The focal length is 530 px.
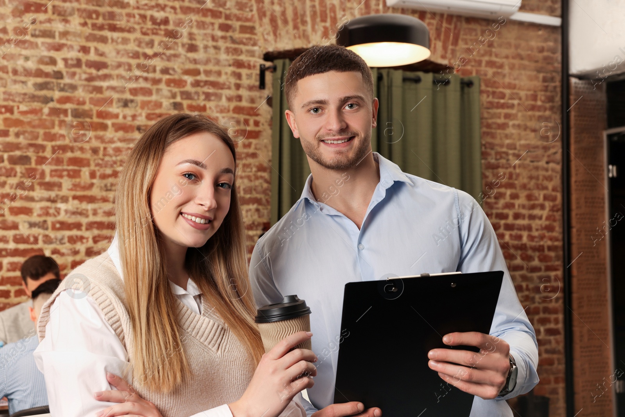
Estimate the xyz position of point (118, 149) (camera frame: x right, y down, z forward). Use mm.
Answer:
(-1351, -414, 3686)

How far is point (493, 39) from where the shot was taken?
4.45 meters

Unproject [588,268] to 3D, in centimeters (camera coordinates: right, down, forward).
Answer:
(236, 51, 452)

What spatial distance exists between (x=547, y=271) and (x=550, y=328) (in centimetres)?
48

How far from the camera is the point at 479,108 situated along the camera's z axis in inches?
171

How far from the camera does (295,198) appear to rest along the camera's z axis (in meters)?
3.92

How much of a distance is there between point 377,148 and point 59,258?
242cm

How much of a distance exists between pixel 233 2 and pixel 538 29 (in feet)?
8.51

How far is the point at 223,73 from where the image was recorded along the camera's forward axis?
3.92 meters

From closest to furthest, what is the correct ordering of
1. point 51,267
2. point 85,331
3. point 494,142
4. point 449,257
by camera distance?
point 85,331
point 449,257
point 51,267
point 494,142

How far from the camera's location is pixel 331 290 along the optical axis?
1.61m

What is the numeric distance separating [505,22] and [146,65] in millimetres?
2946

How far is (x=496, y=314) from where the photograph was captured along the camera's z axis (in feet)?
5.30

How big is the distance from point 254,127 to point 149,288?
9.37 feet

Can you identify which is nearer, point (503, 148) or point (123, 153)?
point (123, 153)

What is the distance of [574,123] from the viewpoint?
15.0ft

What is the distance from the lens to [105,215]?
12.0 ft

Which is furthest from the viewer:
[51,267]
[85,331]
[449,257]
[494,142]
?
[494,142]

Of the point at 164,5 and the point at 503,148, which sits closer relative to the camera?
the point at 164,5

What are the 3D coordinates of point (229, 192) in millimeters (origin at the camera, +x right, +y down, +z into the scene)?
(-228, -45, 1459)

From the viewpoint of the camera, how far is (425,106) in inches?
168

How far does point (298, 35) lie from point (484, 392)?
3.27 metres

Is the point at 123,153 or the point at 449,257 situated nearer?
the point at 449,257
